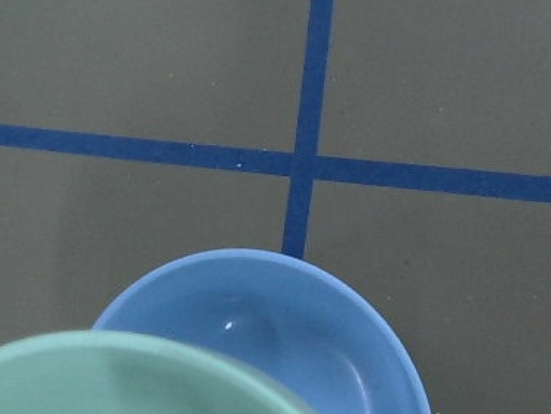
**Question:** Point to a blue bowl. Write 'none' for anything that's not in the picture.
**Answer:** (323, 347)

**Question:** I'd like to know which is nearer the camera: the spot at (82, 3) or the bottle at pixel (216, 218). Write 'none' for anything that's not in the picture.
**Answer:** none

